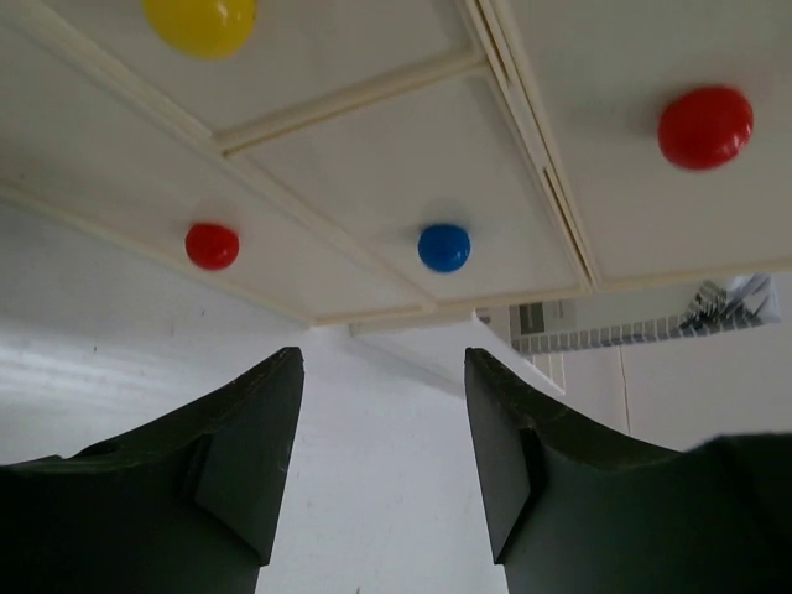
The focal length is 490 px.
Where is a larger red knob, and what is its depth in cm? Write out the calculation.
Position in the image: (703, 126)
Endpoints: (699, 86), (711, 168)
Size in pixels = √((711 − 699)² + (168 − 86)²) = 83 px
True size ≈ 1.8 cm
Distance from the camera = focal length × true size / size in pixels = 490 × 1.8 / 83 = 10.6 cm
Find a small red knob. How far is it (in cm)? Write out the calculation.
Position in the image: (212, 244)
Endpoints: (186, 246), (239, 246)
Size in pixels = 239 − 186 = 53 px
True size ≈ 1.9 cm
Distance from the camera = focal length × true size / size in pixels = 490 × 1.9 / 53 = 17.6 cm
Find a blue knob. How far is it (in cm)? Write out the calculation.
Position in the image: (442, 246)
Endpoints: (417, 248), (470, 248)
Size in pixels = 470 − 417 = 53 px
True size ≈ 1.9 cm
Distance from the camera = focal length × true size / size in pixels = 490 × 1.9 / 53 = 17.6 cm
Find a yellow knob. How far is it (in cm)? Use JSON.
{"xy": [201, 22], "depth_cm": 8.2}
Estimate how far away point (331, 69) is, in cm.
10.5
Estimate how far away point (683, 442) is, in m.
0.725
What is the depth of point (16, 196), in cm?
15.9
